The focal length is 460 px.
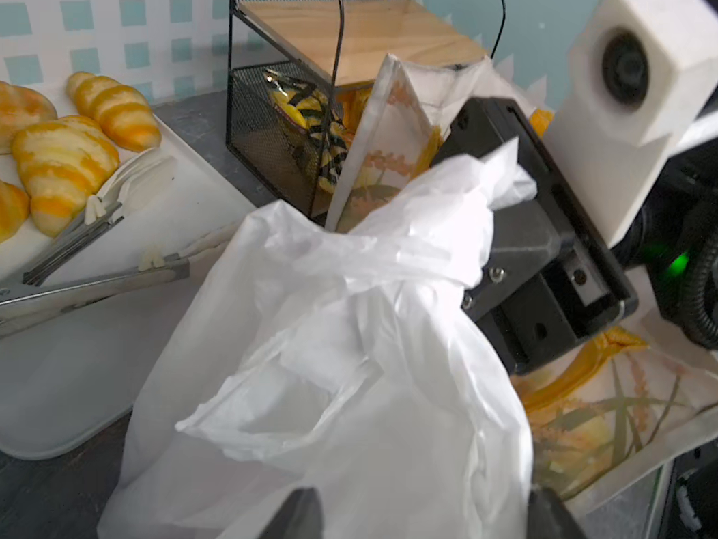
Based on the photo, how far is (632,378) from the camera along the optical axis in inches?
10.13

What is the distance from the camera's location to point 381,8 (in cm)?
59.0

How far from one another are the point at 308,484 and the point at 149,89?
2.121 feet

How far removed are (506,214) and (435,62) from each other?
42.6cm

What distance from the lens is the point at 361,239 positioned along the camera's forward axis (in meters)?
0.14

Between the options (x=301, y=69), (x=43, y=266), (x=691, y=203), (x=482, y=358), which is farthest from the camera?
(x=301, y=69)

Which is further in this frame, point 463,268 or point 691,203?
point 691,203

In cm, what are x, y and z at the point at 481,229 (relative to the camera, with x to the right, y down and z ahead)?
(3.9, -1.2, 13.8)

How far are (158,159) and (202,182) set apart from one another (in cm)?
4.7

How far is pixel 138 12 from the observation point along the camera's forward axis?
581mm

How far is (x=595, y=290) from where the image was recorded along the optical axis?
157mm

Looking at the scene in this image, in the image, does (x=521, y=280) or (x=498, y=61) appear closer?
(x=521, y=280)

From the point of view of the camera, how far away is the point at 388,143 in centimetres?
35.4

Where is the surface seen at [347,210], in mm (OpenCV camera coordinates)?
(-8, -52, 425)

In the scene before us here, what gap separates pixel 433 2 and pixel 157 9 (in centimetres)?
39.4

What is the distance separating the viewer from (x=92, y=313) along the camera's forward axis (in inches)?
15.88

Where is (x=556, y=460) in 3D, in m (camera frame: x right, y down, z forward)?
(0.145, 0.129, 0.320)

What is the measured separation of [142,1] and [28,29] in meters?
0.12

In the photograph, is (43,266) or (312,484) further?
(43,266)

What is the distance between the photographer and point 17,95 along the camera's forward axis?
0.49 meters

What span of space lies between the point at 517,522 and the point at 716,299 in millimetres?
183

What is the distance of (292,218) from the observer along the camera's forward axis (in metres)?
0.16

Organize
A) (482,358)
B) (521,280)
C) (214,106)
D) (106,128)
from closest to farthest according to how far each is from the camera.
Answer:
(482,358) < (521,280) < (106,128) < (214,106)
